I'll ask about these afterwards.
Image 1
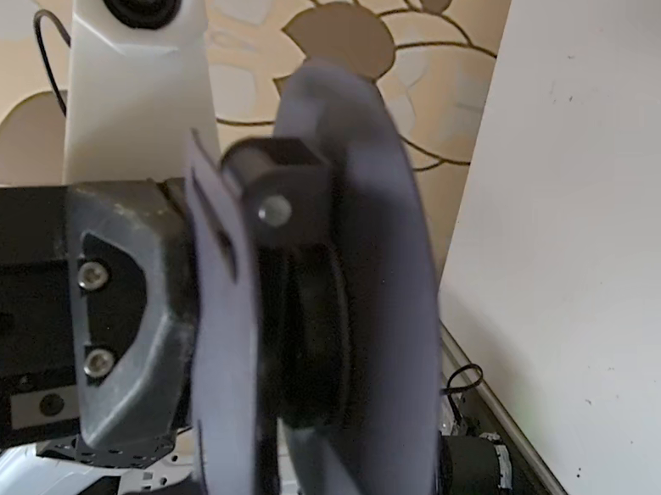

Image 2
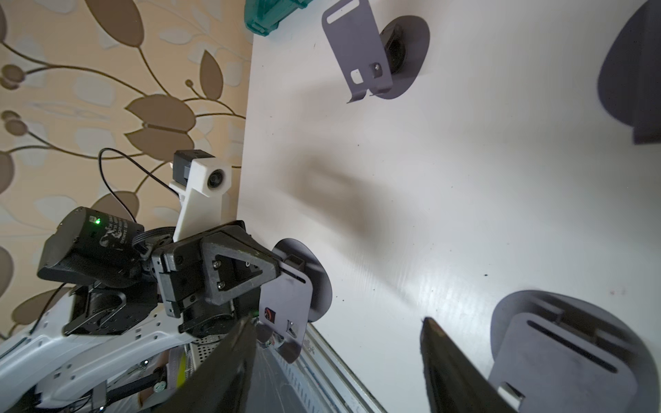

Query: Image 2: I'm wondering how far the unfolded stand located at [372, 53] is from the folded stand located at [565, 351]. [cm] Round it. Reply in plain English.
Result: A string stretched from the folded stand located at [565, 351] to the unfolded stand located at [372, 53] would measure 26 cm.
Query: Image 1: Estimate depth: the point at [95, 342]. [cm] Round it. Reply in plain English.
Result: Looking through the camera, the point at [95, 342] is about 16 cm away.
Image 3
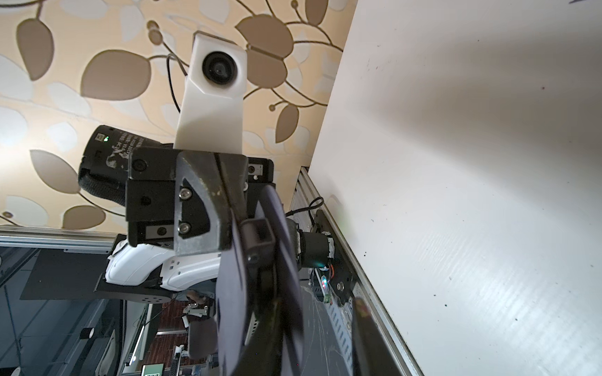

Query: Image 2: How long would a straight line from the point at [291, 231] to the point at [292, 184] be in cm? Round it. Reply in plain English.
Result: The estimated distance from the point at [292, 184] to the point at [291, 231] is 8 cm.
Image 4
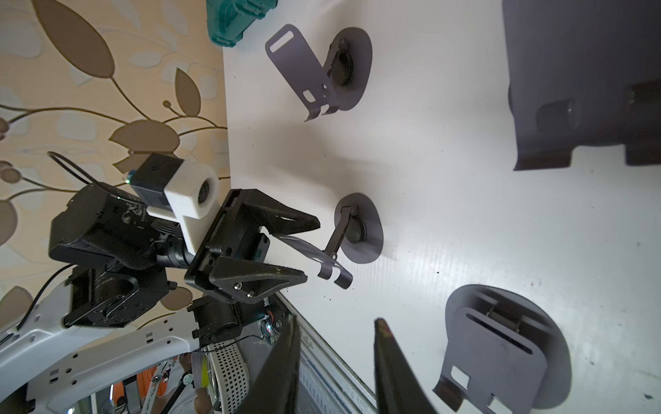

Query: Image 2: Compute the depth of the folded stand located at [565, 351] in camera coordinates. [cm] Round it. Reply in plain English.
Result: The camera is separated from the folded stand located at [565, 351] by 15 cm.
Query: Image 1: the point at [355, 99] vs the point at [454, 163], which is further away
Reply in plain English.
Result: Out of the point at [355, 99] and the point at [454, 163], the one further from the camera is the point at [454, 163].
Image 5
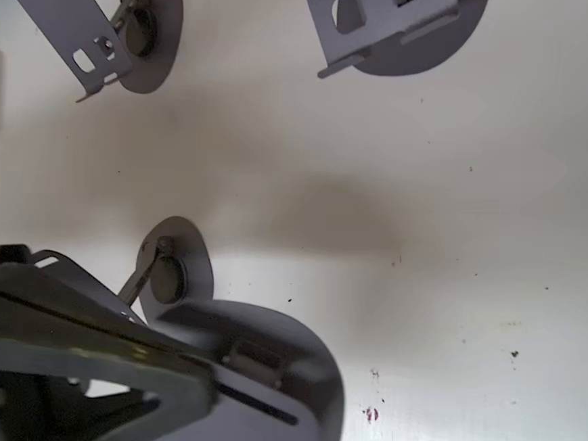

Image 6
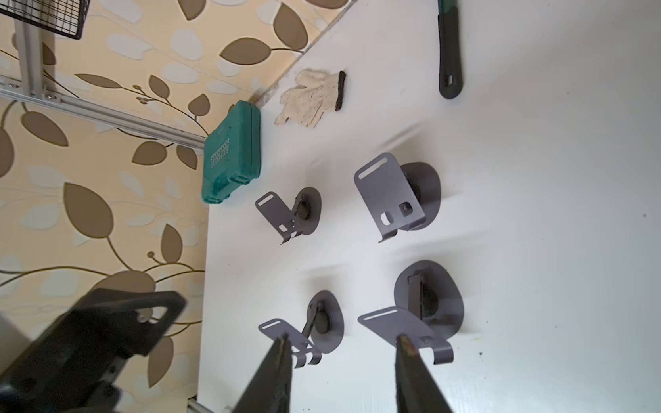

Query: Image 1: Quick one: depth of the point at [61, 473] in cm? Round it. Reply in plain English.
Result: The point at [61, 473] sits 44 cm from the camera.
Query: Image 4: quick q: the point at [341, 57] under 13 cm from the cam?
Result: No.
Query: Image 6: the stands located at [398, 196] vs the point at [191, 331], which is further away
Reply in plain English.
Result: From the camera's viewpoint, the farther of the stands located at [398, 196] and the point at [191, 331] is the point at [191, 331].
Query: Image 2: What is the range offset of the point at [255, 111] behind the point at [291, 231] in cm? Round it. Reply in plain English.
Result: The point at [255, 111] is more remote from the camera than the point at [291, 231] by 16 cm.
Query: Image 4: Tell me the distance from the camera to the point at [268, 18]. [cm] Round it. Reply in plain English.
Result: The point at [268, 18] sits 39 cm from the camera.
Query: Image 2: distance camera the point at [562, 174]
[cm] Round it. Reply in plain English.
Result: The point at [562, 174] has a depth from the camera of 16 cm.
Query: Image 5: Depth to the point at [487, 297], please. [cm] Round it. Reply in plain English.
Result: From the lens, the point at [487, 297] is about 21 cm away.
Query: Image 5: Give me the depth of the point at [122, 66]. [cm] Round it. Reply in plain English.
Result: From the lens, the point at [122, 66] is about 32 cm away.
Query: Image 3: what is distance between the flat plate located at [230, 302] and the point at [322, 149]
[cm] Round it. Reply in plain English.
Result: The actual distance between the flat plate located at [230, 302] and the point at [322, 149] is close to 52 cm.
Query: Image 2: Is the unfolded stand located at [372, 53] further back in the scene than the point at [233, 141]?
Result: No.
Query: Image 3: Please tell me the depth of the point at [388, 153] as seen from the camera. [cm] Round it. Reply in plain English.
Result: The depth of the point at [388, 153] is 35 cm.
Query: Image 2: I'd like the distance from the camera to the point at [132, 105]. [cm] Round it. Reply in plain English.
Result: Measured from the camera, the point at [132, 105] is 54 cm away.
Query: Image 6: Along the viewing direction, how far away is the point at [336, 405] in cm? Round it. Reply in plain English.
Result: The scene depth at the point at [336, 405] is 38 cm.
